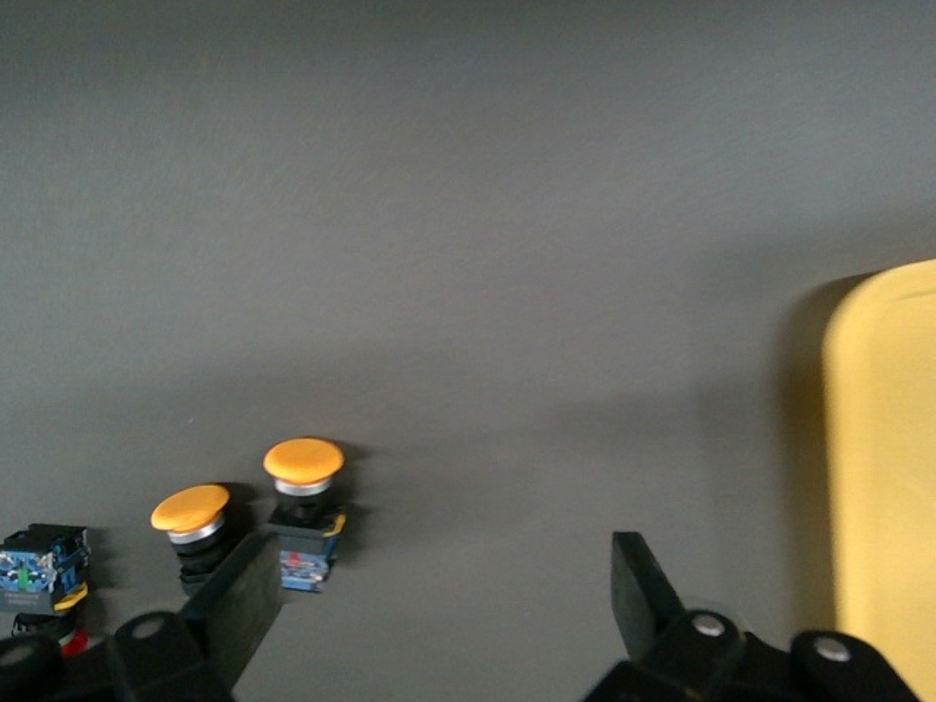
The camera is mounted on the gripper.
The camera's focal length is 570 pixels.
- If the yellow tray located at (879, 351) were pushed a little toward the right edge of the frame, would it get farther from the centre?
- yes
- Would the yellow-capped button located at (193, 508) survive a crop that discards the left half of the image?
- no
